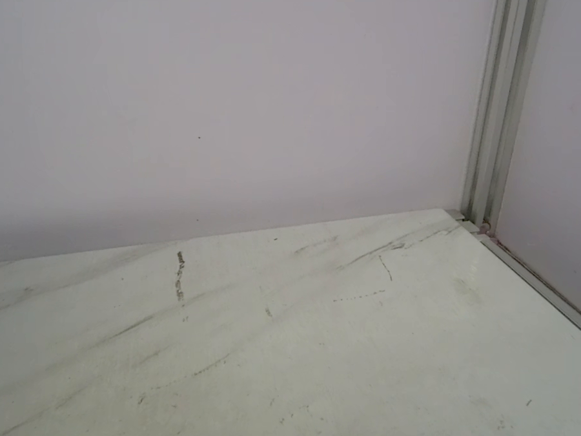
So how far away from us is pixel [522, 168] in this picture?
44.5 centimetres
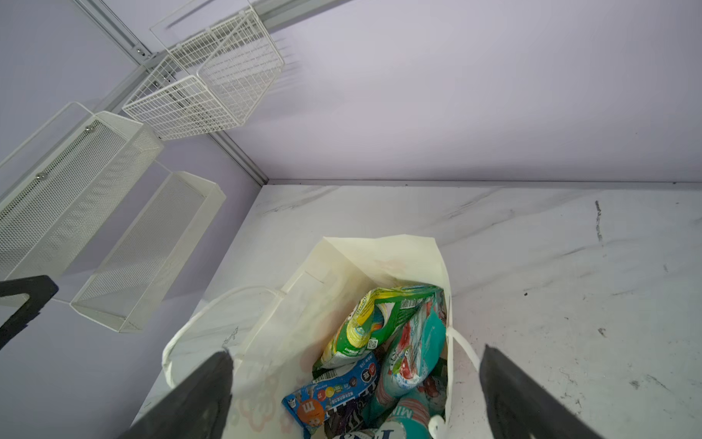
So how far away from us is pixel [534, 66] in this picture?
33.9 centimetres
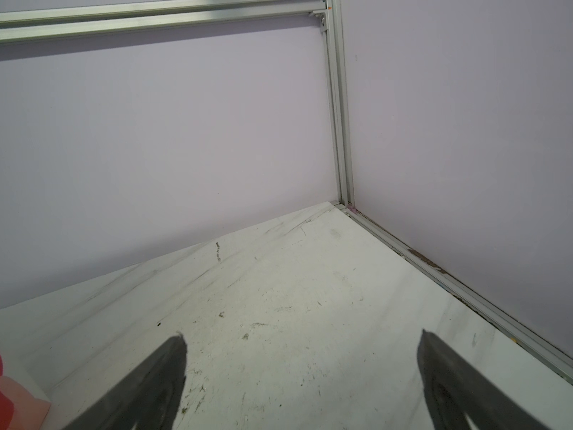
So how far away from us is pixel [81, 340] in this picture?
35.7 centimetres
